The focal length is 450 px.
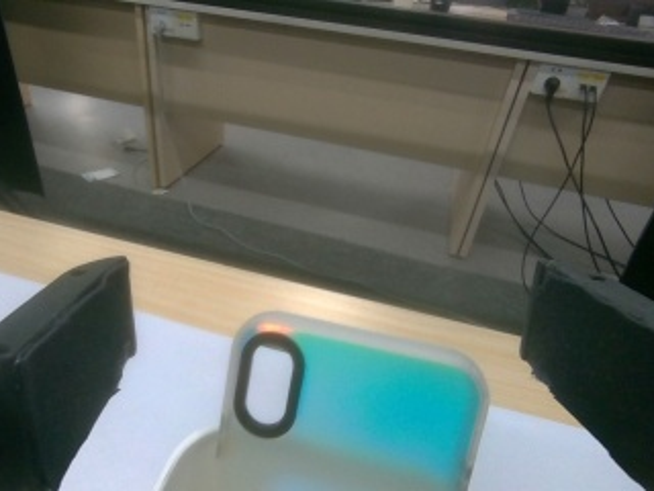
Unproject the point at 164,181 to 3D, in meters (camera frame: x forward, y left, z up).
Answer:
(1.730, 0.654, 0.259)

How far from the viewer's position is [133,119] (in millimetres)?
2295

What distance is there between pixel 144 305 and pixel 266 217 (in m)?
1.337

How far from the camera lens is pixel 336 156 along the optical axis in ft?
7.361

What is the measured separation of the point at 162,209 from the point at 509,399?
1515 millimetres

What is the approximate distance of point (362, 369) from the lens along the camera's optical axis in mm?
128

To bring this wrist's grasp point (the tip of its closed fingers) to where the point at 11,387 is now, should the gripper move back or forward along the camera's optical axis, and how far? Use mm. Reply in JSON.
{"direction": "back", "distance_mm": 56}

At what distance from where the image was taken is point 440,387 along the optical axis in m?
0.127

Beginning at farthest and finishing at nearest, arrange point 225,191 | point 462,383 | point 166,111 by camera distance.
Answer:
point 225,191 → point 166,111 → point 462,383

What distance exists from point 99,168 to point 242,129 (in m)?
0.812

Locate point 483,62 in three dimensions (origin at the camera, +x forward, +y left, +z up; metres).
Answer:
(1.299, -0.439, 0.519)

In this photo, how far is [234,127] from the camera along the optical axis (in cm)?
235.5

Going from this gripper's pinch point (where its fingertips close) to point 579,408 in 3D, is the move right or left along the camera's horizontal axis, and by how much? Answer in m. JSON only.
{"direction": "right", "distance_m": 0.049}

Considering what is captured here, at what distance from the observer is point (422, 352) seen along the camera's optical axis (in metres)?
0.127

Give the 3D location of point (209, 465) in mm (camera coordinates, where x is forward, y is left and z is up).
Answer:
(144, 39, -73)

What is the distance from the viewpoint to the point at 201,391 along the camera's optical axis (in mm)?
268

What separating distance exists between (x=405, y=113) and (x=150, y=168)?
1107 mm

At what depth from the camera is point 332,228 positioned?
168.1 cm

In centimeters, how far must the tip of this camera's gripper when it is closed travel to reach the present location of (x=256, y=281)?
28.9

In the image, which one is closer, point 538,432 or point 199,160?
point 538,432

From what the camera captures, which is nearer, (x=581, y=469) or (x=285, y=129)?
(x=581, y=469)

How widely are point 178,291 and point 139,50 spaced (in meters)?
1.377

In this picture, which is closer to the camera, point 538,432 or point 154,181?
point 538,432

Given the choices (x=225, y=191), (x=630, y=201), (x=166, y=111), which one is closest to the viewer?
(x=630, y=201)

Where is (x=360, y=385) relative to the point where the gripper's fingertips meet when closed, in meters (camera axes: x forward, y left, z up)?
(0.016, -0.011, -0.034)

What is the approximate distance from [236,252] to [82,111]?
152.3 cm

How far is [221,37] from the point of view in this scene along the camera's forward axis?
4.562 ft
